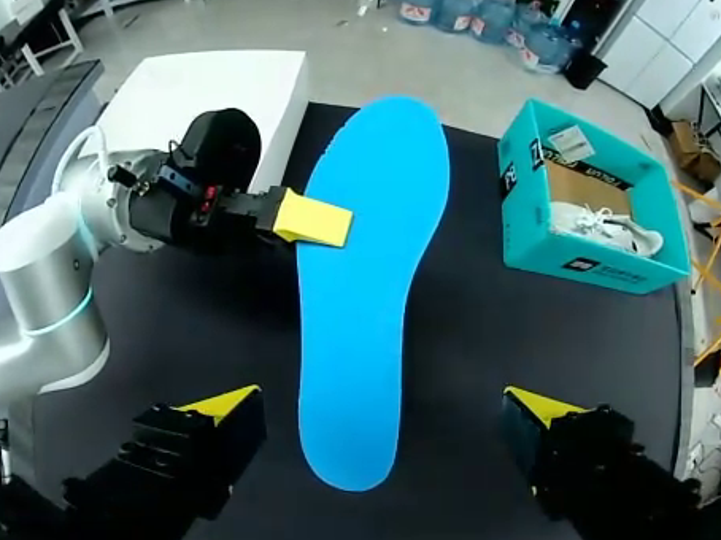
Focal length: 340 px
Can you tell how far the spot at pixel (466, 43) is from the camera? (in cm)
roughly 193.2 centimetres
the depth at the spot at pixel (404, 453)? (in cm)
roughly 45.1 centimetres
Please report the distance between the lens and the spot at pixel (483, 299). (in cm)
roughly 53.6 centimetres
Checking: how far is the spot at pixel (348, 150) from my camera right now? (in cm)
roughly 21.0 centimetres
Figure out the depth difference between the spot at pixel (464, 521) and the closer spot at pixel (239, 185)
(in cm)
roughly 17.0 centimetres
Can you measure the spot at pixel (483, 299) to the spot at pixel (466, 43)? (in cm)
roughly 226.4 centimetres
